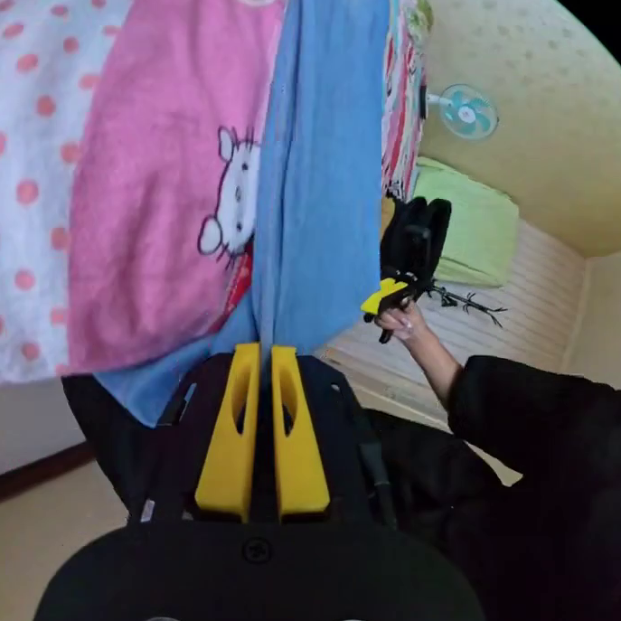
If you measured from the camera, would the green pillow at pixel <475, 226> or point <330, 435> be closer? point <330, 435>
Please report the distance between the lens and point <159, 475>. Report lengths in millimeters. roughly 53 millimetres
Is it point <473, 487> or point <193, 484> that's farther from the camera? point <473, 487>
Which object has the greater depth, point <392, 255> or point <252, 139>? point <392, 255>
Camera-to-point <218, 435> range in millimeters? roughly 69 millimetres
Judging from the image, how far is the green pillow at pixel <475, 226> from point <193, 484> in millimeters? roughly 2733 millimetres
I want to know how far point <330, 435> is from point <218, 435>. Report lengths in millimeters. roughly 37 millimetres
